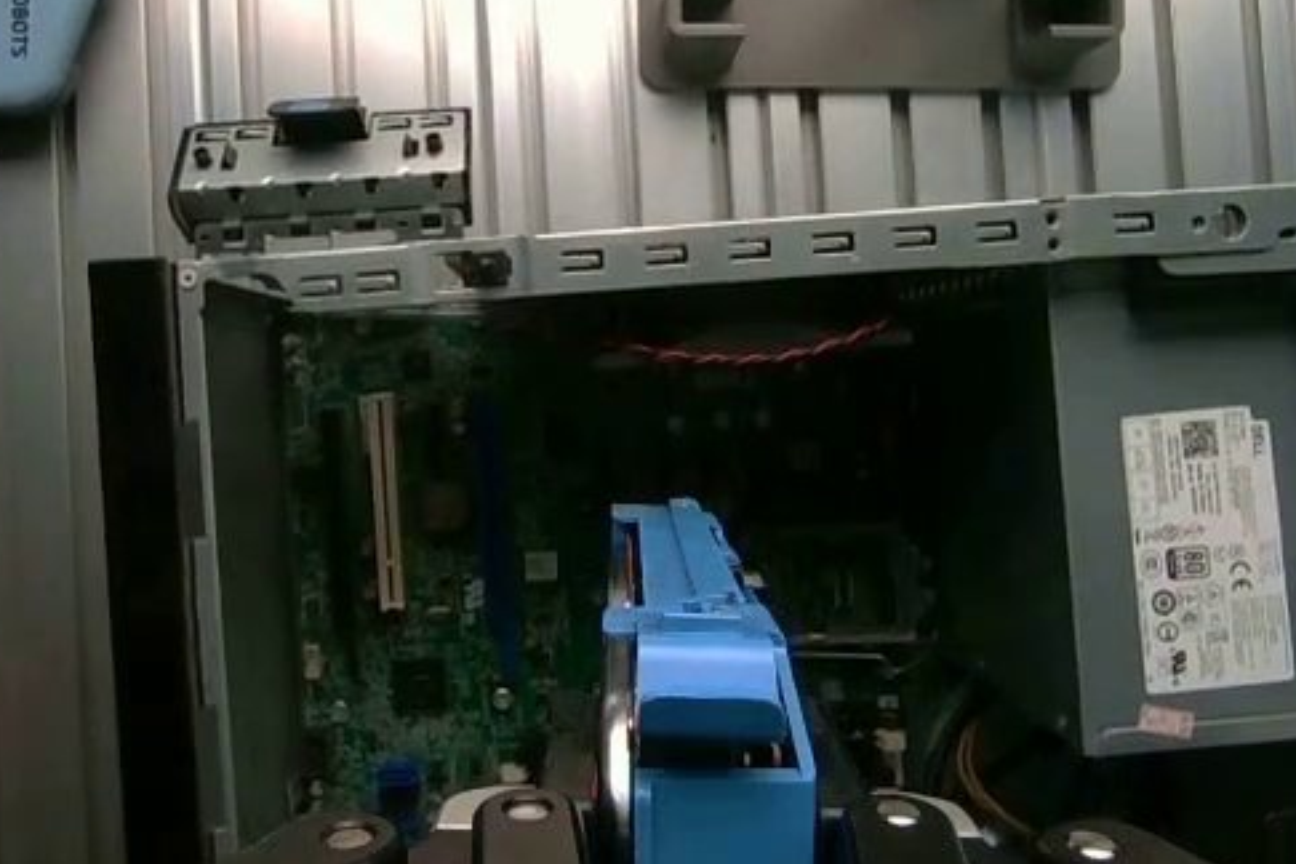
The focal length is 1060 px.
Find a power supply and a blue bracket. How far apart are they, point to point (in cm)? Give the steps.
Power supply: pixel (1198, 534), depth ≈ 29.3 cm
Blue bracket: pixel (694, 697), depth ≈ 11.8 cm
Gap in the image plane ≈ 15.8 cm
Depth gap = 29.3 − 11.8 = 17.5 cm
Distance = √(gap in the image plane² + depth gap²) = √(15.8² + 17.5²) = 23.6 cm
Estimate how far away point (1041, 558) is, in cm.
31.2
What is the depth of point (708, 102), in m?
0.454
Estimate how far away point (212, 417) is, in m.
0.286
